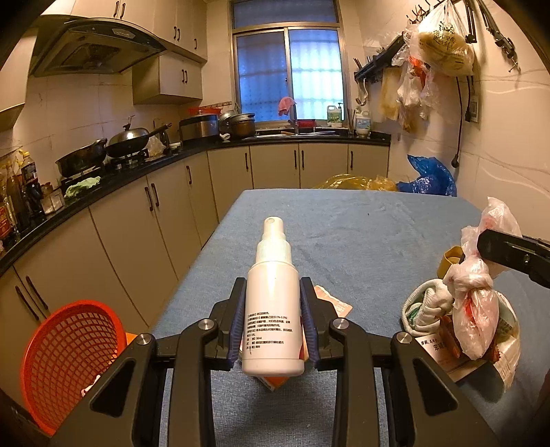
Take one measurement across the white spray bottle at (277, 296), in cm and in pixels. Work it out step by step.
Actual size: about 2.7 cm
Edge pixels: (246, 298), (300, 296)
Size in the image = sqrt((300 - 246)^2 + (298 - 296)^2) = 54 px
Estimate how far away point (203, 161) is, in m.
1.504
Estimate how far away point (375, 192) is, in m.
0.514
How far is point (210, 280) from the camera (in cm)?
25.1
